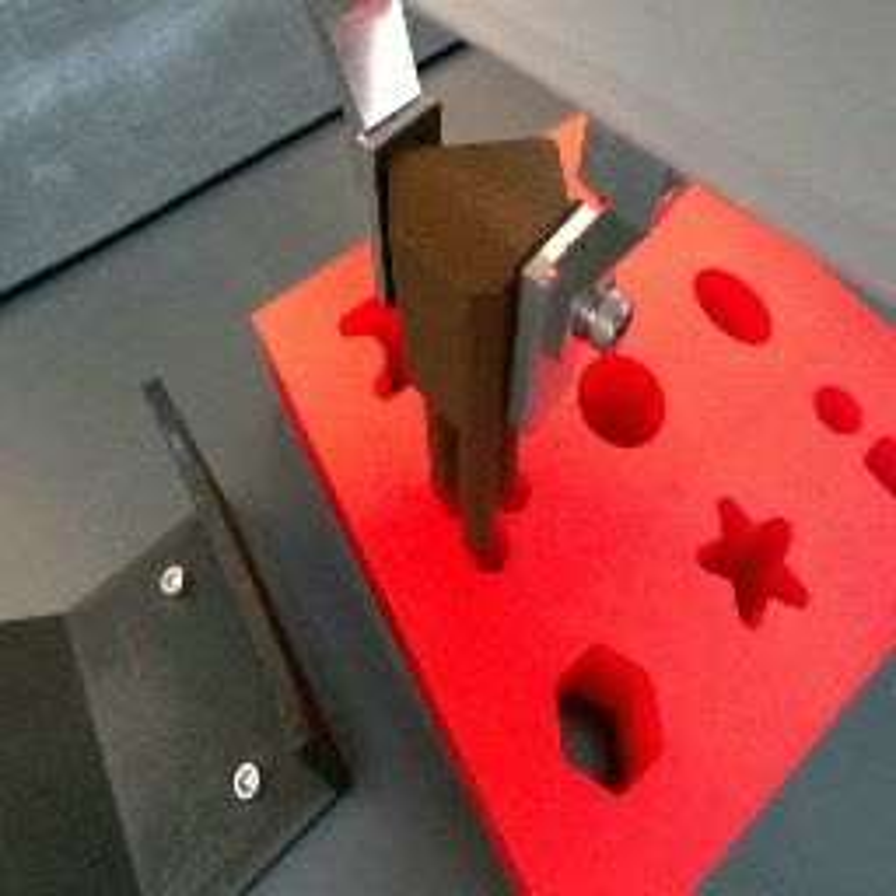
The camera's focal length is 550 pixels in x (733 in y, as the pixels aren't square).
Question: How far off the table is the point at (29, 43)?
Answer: 63 mm

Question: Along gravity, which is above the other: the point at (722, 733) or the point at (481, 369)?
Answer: the point at (481, 369)

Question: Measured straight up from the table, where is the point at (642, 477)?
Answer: 48 mm

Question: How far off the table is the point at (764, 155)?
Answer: 190 mm

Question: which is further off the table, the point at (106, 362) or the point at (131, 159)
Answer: the point at (131, 159)

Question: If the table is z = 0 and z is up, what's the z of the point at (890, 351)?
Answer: 48 mm

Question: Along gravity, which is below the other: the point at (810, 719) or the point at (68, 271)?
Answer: the point at (68, 271)

